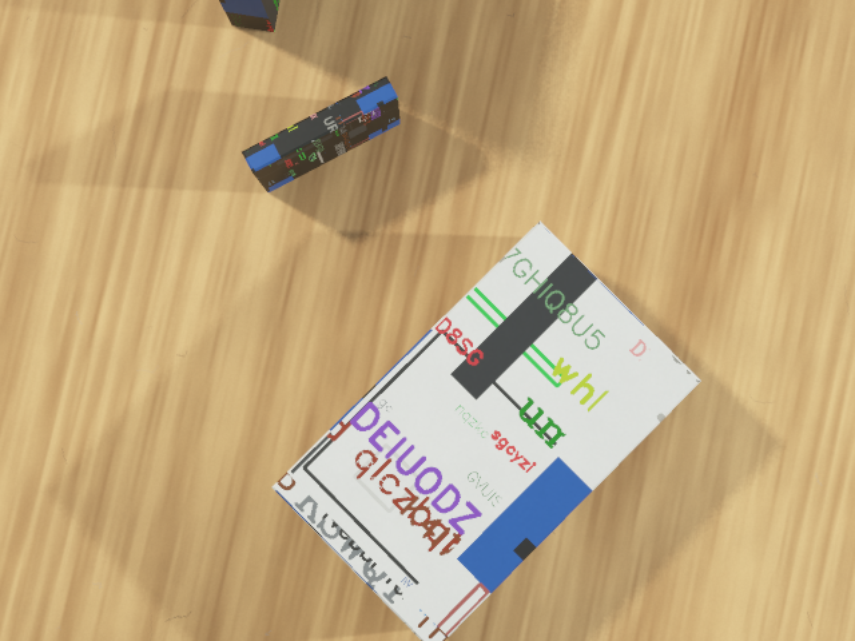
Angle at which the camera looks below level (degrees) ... 86 degrees
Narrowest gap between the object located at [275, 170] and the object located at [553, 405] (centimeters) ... 7.0 cm
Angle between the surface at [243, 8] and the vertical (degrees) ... 0 degrees
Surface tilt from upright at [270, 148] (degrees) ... 89 degrees
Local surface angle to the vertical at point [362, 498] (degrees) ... 90 degrees
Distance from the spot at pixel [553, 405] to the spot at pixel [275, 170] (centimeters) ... 13.9 cm
